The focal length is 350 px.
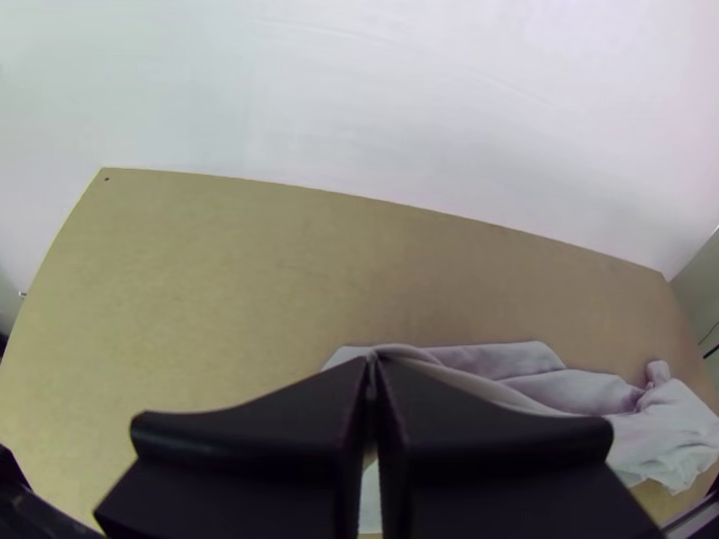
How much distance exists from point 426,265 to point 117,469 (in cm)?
38.6

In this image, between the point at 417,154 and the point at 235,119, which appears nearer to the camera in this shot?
the point at 235,119

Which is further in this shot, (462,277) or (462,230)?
(462,230)

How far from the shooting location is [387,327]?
1.105 ft

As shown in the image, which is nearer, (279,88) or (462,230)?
(279,88)

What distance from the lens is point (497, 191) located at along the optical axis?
484mm

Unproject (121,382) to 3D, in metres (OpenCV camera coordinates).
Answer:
(-0.199, 0.093, 0.226)

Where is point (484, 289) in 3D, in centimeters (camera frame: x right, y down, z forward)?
(15.6, 2.5, 41.0)

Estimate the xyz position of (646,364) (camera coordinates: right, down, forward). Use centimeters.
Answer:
(47.8, 15.9, 41.1)

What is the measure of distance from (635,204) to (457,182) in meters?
0.422

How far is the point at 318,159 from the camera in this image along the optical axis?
0.423 m

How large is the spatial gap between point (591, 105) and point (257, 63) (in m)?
0.447

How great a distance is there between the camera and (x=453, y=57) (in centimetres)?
32.9

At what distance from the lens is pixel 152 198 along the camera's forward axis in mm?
359

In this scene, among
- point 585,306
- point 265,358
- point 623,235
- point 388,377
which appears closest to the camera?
point 388,377

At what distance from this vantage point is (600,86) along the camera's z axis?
1.136ft

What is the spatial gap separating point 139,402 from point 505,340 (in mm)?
376

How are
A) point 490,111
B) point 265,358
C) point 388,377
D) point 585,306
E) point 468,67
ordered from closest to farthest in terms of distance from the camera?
point 388,377 → point 265,358 → point 468,67 → point 490,111 → point 585,306

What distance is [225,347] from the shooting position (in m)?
0.278

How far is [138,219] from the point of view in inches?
13.17

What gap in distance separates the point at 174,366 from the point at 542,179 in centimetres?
54.1

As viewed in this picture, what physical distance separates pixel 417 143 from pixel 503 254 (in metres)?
0.202

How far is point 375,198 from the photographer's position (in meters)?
0.477
